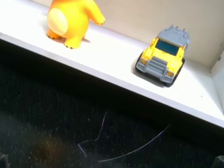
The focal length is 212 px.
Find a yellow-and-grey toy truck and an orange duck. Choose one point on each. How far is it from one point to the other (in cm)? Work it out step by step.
Yellow-and-grey toy truck: at (163, 52), depth ≈ 29.6 cm
Orange duck: at (70, 16), depth ≈ 30.5 cm
Gap across the image ≈ 14.3 cm
Depth gap = 30.5 − 29.6 = 0.9 cm
Total distance = √(gap across the image² + depth gap²) = √(14.3² + 0.9²) = 14.3 cm
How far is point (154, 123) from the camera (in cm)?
39.3
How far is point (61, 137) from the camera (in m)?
0.308
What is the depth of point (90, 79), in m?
0.451
